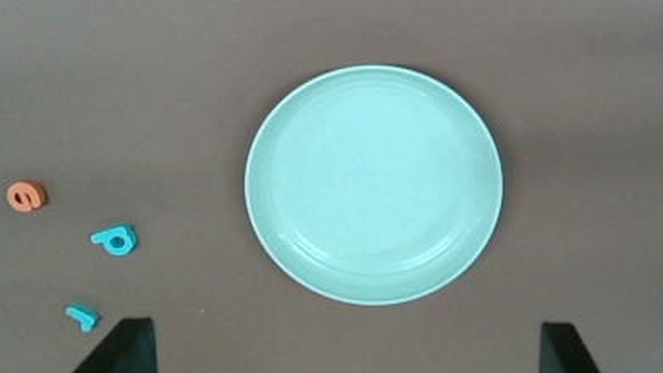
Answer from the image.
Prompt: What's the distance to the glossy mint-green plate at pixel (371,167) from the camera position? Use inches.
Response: 20.5 inches.

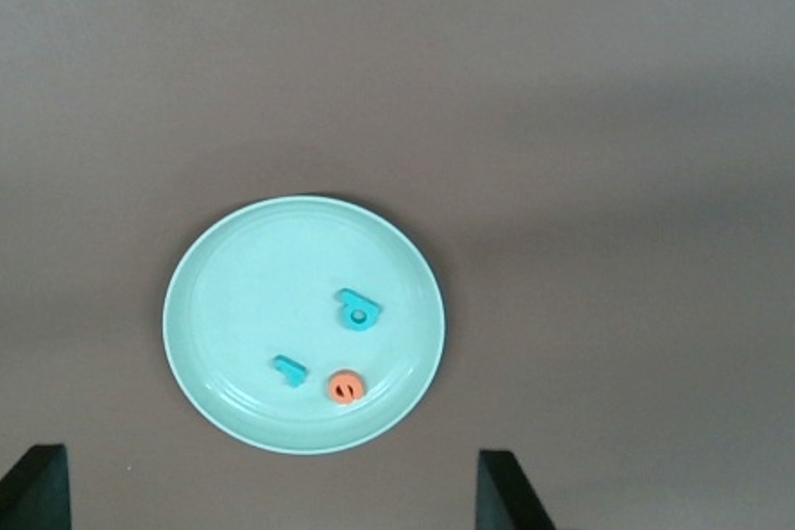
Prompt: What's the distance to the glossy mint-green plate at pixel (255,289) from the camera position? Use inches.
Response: 19.7 inches.

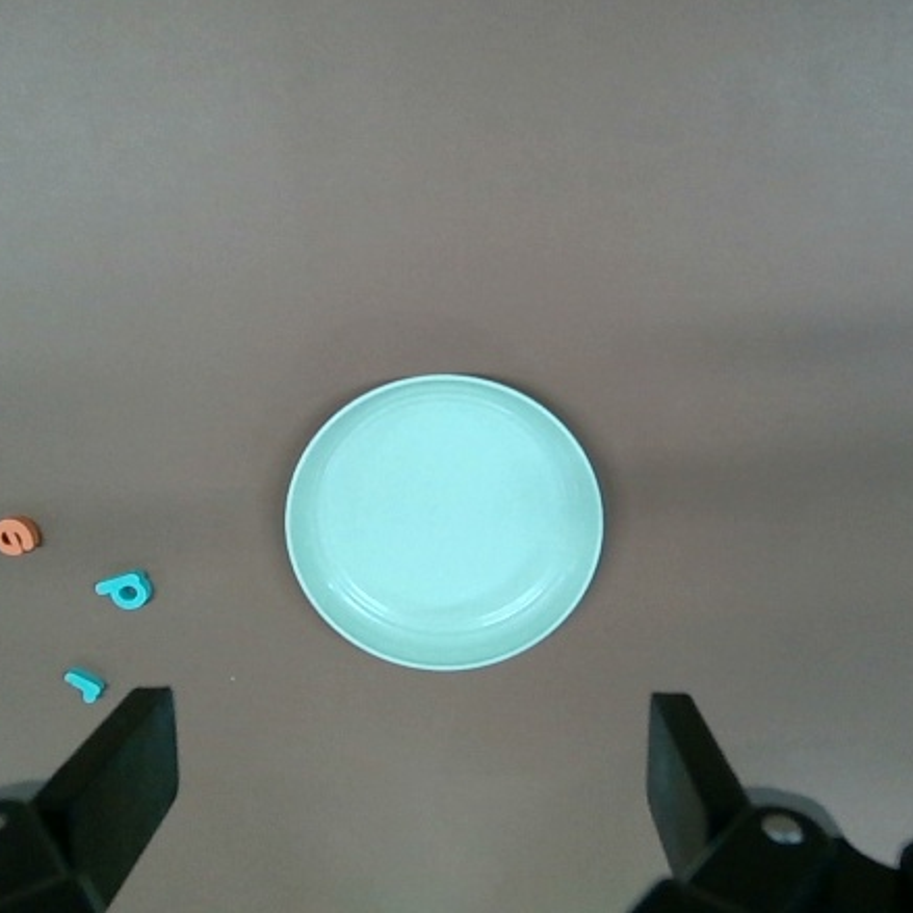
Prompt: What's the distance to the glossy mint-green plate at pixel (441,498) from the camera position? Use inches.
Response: 20.5 inches.

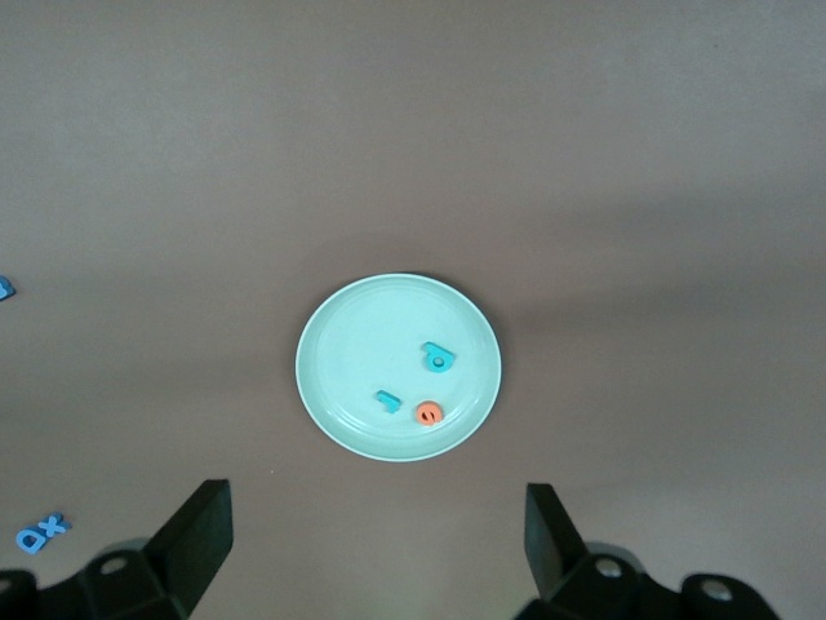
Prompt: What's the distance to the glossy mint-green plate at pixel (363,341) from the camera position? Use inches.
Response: 19.5 inches.

